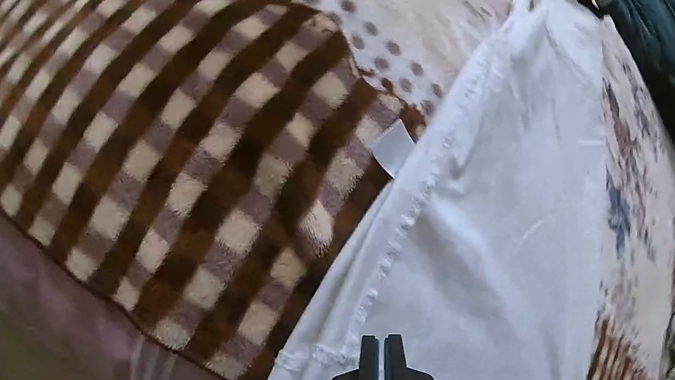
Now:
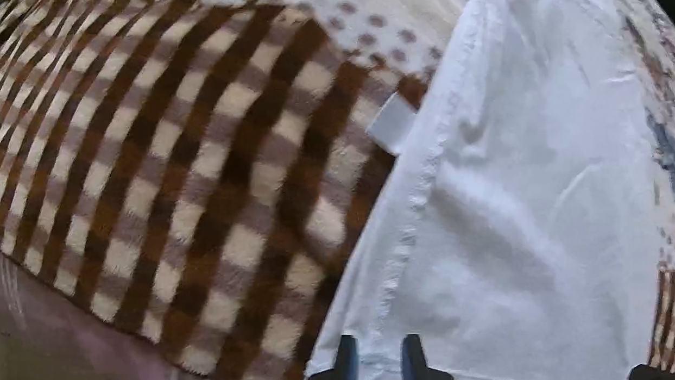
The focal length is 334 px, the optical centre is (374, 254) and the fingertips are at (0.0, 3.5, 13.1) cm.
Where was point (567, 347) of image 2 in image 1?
[507, 371]
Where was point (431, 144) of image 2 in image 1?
[427, 173]
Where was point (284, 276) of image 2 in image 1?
[270, 266]
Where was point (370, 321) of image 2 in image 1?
[349, 322]
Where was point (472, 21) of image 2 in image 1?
[477, 69]
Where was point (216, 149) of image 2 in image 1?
[229, 133]
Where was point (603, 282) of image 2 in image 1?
[545, 319]
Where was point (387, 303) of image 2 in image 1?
[366, 308]
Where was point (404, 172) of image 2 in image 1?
[400, 193]
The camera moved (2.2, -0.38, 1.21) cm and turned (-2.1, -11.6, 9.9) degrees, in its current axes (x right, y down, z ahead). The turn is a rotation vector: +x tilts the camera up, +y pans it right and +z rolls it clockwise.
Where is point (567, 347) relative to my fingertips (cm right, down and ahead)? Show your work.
Match in image 1: (507, 371)
Lens distortion: too large to triangulate
Estimated depth ≈ 16.4 cm
Right of the camera ≈ 11.1 cm
Down from the camera ≈ 5.4 cm
Offset = (right, down, depth) - fingertips = (11.1, 5.4, 16.4) - (0.0, 3.5, 13.1) = (11.1, 1.9, 3.3) cm
Between the fingers? no
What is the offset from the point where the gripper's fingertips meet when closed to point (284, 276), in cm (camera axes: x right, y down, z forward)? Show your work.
Match in image 1: (270, 266)
Lens distortion: small
With the camera's turn undone = (270, 266) rotated by (2.1, 11.6, -9.9) degrees = (343, 265)
Shift in x = 343 - 284 = 59 px
Pixels from centre = 343 - 374 = -31 px
Depth = (focal length × move right - pixels from centre × move ahead) / shift = (334 × 2.2 - (-31) × 1.21) / 59 = (734.8 - (-37.51)) / 59 = 772.31 / 59 = 13.1 cm
Right of the camera = (x - centre x) × depth / focal length = (284 - 374) × 13.1 / 334 = -3.5 cm
Down from the camera = (y - centre y) × depth / focal length = (276 - 254) × 13.1 / 334 = 0.9 cm
Offset = (right, down, depth) - fingertips = (-3.5, 0.9, 13.1) - (0.0, 3.5, 13.1) = (-3.5, -2.6, 0.0) cm
Between the fingers? no
